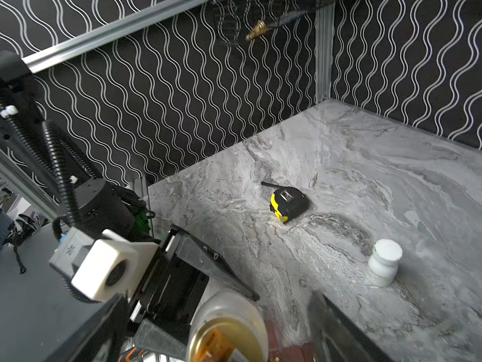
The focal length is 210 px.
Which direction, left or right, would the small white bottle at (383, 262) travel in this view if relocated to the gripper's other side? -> Left
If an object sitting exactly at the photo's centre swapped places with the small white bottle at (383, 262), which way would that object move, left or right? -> Right
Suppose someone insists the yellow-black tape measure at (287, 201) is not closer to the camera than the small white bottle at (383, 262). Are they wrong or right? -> Right
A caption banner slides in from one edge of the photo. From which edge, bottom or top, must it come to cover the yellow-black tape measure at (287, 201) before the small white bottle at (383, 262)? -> Top
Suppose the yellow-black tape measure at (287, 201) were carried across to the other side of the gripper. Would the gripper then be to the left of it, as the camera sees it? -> No
